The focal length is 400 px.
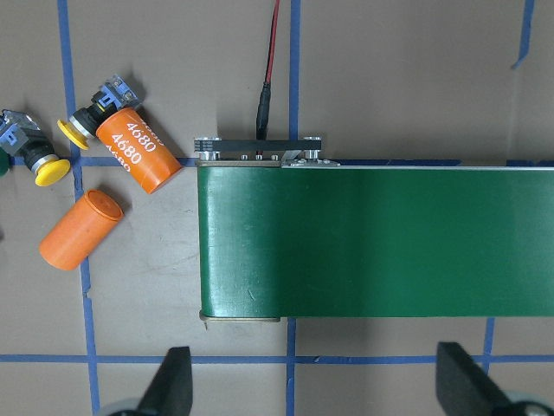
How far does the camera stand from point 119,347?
483mm

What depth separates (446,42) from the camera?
1.389 feet

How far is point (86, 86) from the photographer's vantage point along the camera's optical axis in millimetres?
429

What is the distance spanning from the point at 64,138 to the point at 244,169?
218 mm

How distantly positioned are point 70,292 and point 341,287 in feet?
1.035

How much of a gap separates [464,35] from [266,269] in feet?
1.049

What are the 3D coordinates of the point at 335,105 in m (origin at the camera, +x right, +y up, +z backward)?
(0.061, 0.113, -0.433)

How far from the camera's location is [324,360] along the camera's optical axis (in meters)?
0.490

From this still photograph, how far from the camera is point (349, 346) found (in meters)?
0.487

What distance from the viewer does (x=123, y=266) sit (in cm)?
46.5

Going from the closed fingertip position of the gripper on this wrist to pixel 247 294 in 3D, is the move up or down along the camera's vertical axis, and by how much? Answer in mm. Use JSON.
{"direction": "down", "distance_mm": 26}

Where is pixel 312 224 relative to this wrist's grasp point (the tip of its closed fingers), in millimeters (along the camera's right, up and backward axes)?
(20, 43, -224)

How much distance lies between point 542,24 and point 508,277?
10.58 inches

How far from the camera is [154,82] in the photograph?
428 mm

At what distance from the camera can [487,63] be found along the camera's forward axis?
1.404ft

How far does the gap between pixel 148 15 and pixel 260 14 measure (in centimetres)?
11.6

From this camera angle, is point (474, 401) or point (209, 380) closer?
point (474, 401)

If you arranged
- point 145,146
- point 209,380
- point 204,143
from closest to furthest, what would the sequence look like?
1. point 204,143
2. point 145,146
3. point 209,380

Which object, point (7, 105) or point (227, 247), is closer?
point (227, 247)

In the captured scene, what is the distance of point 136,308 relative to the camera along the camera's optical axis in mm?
474

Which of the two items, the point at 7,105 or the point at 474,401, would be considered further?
the point at 7,105

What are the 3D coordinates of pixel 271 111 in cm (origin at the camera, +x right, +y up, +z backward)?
(-0.9, 10.6, -43.3)

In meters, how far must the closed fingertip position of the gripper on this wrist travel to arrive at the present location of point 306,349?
0.346

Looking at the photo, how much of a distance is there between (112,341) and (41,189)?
19.5 cm

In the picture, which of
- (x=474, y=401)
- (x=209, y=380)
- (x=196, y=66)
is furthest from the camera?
(x=209, y=380)

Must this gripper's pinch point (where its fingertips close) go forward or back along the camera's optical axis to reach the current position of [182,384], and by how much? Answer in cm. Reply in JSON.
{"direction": "back", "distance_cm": 2.8}

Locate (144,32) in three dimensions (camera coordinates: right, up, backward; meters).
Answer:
(-0.141, 0.185, -0.418)
